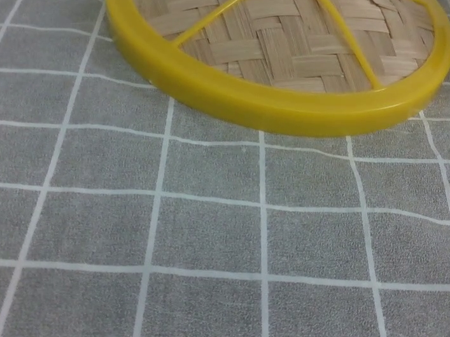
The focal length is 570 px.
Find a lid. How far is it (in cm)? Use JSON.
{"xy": [275, 6], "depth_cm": 33.1}
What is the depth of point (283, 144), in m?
0.297
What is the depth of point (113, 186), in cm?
25.7
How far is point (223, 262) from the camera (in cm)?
23.9
